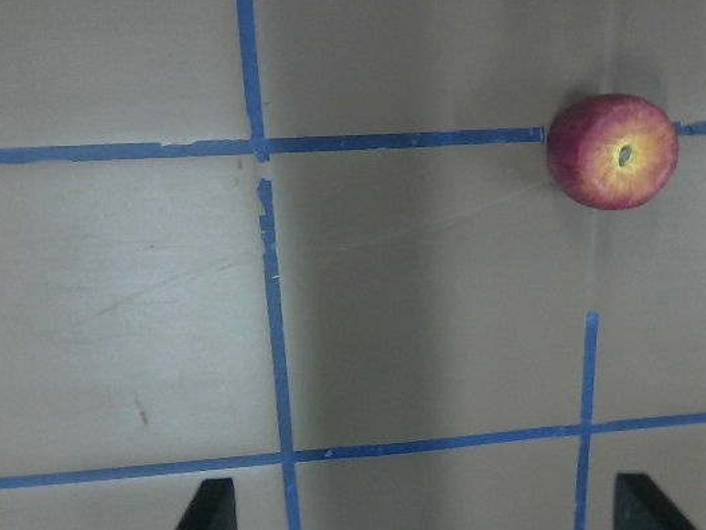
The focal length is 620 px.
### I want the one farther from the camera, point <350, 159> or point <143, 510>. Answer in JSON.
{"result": "point <143, 510>"}

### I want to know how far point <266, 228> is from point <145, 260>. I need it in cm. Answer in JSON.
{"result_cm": 8.6}

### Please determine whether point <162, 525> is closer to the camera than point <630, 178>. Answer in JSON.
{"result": false}

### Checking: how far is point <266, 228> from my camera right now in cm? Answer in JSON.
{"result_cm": 42.9}

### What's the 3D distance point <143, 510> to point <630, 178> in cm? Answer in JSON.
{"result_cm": 42.6}

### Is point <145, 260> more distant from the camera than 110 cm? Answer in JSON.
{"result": false}

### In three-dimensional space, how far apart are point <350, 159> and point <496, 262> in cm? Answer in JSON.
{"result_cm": 13.1}

